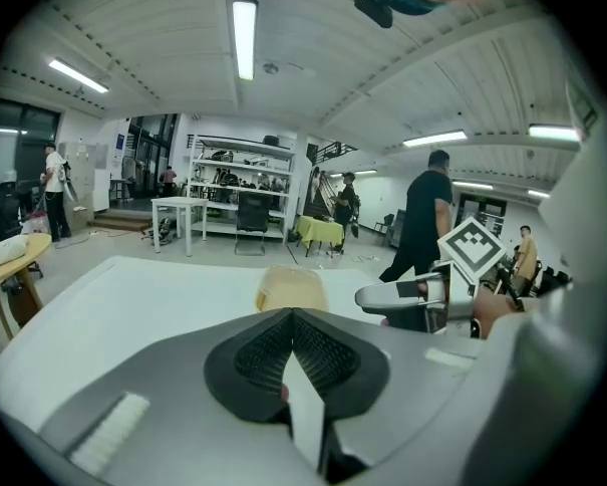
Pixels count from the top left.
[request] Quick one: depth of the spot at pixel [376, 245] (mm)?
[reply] About 4717 millimetres from the camera.
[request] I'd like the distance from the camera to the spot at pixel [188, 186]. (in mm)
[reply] 2145 millimetres, roughly.
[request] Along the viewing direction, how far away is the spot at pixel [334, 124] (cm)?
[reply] Somewhere near 298.3 centimetres.
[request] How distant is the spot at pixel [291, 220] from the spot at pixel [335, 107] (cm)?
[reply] Approximately 253.9 centimetres.
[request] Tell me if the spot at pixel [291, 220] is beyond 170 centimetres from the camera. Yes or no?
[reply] Yes.
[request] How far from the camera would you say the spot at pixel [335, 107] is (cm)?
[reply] Close to 232.3 centimetres.
